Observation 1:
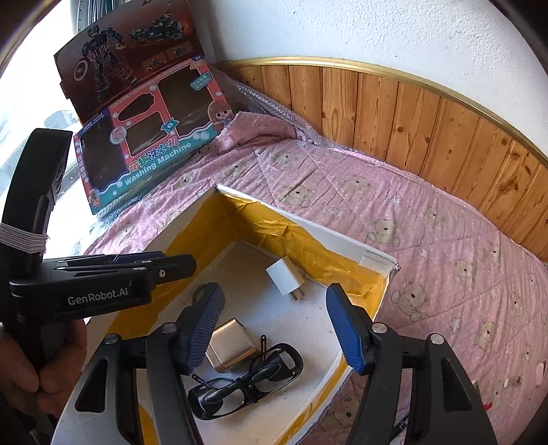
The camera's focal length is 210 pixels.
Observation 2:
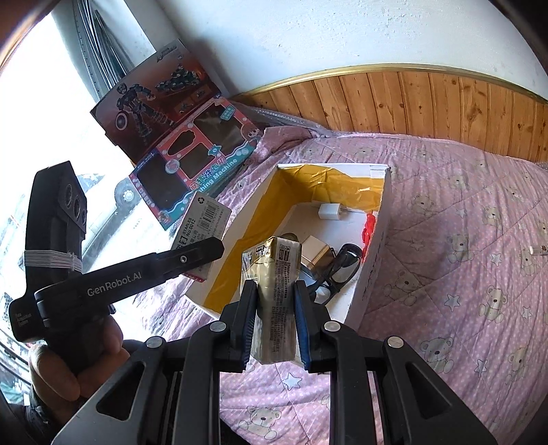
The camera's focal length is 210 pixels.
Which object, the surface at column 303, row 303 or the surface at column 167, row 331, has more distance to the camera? The surface at column 167, row 331.
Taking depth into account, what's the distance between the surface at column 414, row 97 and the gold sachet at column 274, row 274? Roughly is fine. 25 inches.
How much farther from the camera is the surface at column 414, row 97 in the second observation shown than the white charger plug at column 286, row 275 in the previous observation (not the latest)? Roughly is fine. 5 inches.
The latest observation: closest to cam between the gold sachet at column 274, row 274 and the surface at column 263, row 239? The gold sachet at column 274, row 274.
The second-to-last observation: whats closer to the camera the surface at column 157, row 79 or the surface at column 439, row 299 The surface at column 439, row 299.
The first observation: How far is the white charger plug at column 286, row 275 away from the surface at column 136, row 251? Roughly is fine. 12 inches.
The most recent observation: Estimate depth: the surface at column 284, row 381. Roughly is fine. 10 inches.
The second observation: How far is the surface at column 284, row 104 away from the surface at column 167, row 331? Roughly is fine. 31 inches.
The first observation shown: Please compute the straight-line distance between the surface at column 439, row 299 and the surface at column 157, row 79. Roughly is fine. 32 inches.
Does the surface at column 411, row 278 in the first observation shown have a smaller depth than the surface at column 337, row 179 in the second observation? Yep.
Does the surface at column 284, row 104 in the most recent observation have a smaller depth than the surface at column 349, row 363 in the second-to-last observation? Nope.
